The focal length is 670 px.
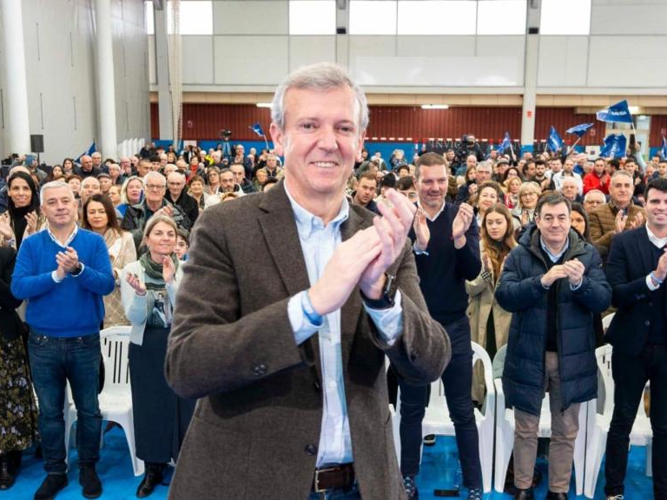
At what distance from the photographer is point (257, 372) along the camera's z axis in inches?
44.5

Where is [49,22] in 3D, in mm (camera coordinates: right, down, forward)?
(-6094, -4887, 14099)

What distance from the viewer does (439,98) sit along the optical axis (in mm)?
20922

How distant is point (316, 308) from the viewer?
3.63 feet

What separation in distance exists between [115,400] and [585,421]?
2759 mm

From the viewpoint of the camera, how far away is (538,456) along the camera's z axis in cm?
430

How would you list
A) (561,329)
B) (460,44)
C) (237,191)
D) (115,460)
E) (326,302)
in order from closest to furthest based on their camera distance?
(326,302)
(561,329)
(115,460)
(237,191)
(460,44)

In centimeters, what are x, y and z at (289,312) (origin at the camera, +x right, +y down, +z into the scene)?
(-7, 11, 112)

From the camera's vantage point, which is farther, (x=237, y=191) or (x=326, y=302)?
(x=237, y=191)

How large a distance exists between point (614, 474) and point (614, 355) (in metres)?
0.64

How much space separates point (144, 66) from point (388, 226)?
835 inches

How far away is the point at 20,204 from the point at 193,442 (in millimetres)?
4224

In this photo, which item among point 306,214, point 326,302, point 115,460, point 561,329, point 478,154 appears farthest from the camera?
point 478,154

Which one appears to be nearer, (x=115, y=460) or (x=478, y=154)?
(x=115, y=460)

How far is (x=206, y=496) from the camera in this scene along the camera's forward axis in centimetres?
124

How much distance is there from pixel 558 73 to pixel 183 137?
1216 cm

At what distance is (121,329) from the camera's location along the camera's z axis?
4.17m

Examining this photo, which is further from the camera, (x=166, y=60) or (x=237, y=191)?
(x=166, y=60)

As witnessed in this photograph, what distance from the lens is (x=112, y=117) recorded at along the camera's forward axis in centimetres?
1701

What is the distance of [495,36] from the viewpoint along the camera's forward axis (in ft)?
66.1

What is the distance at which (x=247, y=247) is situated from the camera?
1239 mm

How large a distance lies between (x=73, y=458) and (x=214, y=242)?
11.6 feet

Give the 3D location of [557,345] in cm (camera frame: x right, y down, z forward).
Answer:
(116, 50, 354)
